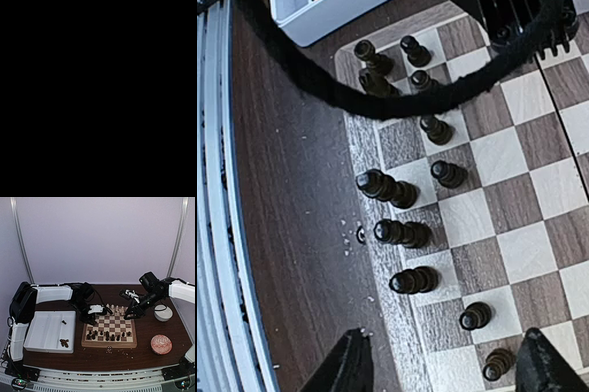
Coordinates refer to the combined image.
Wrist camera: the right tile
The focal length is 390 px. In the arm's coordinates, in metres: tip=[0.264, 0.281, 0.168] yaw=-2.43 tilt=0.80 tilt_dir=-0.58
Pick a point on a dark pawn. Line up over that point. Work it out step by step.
Dark pawn: at (498, 363)
Spot straight below the gripper: (505, 305)
Offset right in the image ≈ -0.002 m
Offset up in the image ≈ -0.033 m
Image right, in the arm's axes = (cos(yaw), sin(yaw)) = (cos(-2.43), sin(-2.43)) = (-0.757, -0.653)
Image up, in the arm's axes = (-sin(yaw), cos(yaw)) = (0.653, -0.757)
Move = offset right × image right + offset up × image up = -0.002 × (-0.757, -0.653) + (-0.033) × (0.653, -0.757) = (-0.020, 0.026) m
New position = tip + move = (0.264, 0.281) + (-0.020, 0.026) = (0.244, 0.307) m
Length of the move = √((-0.020)² + 0.026²) = 0.033 m
Lined up already (within 0.02 m)? 0.033 ≥ 0.02, so no
